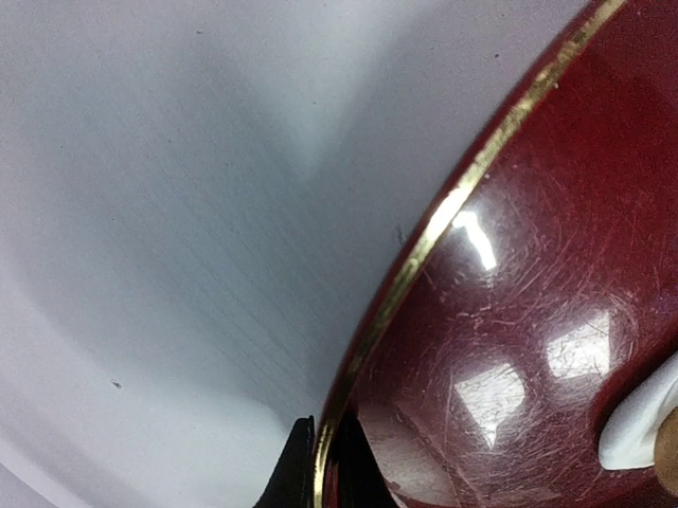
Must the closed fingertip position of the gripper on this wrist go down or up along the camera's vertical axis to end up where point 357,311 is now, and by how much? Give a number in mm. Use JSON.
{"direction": "up", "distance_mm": 37}

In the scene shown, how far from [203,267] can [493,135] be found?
6.8 centimetres

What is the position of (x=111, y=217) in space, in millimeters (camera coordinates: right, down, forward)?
(-53, -7, 77)

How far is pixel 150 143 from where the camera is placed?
0.068 metres

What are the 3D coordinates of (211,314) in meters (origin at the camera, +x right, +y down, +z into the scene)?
(-0.030, 0.017, 0.087)

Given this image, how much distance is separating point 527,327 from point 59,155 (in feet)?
0.419

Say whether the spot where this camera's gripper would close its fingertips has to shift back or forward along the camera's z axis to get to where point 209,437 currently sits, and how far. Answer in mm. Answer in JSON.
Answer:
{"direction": "forward", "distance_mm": 21}

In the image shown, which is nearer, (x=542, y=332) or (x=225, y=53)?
(x=225, y=53)

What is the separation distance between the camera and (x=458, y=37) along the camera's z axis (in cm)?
5.5

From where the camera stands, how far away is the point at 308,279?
0.263 feet

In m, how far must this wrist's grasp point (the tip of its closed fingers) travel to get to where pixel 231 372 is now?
0.033

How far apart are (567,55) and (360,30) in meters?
0.042

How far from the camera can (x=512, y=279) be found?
7.9 cm

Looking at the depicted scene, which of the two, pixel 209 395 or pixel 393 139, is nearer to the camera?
pixel 393 139

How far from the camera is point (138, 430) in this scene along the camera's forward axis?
121mm

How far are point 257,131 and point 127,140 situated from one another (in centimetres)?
3.0

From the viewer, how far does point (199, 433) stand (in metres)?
0.114

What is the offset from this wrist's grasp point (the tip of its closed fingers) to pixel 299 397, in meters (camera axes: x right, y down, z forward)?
(-0.009, -0.008, 0.005)

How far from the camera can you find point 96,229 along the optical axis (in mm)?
79

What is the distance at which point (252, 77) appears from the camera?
6.1 cm

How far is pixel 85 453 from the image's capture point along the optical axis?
0.145 meters

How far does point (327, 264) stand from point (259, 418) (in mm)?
63

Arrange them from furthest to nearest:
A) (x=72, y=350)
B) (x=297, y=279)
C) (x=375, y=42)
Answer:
(x=72, y=350) > (x=297, y=279) > (x=375, y=42)

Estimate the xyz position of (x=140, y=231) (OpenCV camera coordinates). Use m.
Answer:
(-0.045, -0.004, 0.078)

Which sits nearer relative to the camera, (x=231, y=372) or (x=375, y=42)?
(x=375, y=42)

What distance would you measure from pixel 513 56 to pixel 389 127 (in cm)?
2.8

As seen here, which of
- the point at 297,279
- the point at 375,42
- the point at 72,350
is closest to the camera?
the point at 375,42
